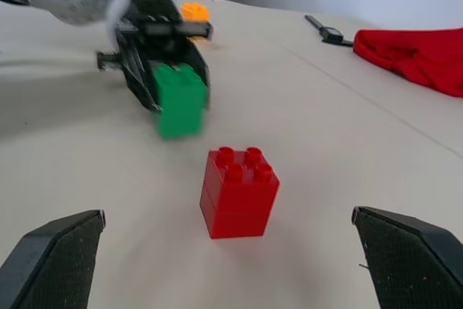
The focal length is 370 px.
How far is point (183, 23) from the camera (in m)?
0.294
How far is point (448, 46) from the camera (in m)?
0.508
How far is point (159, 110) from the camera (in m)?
0.260
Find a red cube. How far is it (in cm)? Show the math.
Pixel: (238, 193)
Edge pixels: (240, 150), (240, 237)
Apparent size = 237 - 150 = 87 px
True size ~ 4.8 cm
Depth = focal length * true size / apparent size = 370 * 4.8 / 87 = 20.4 cm
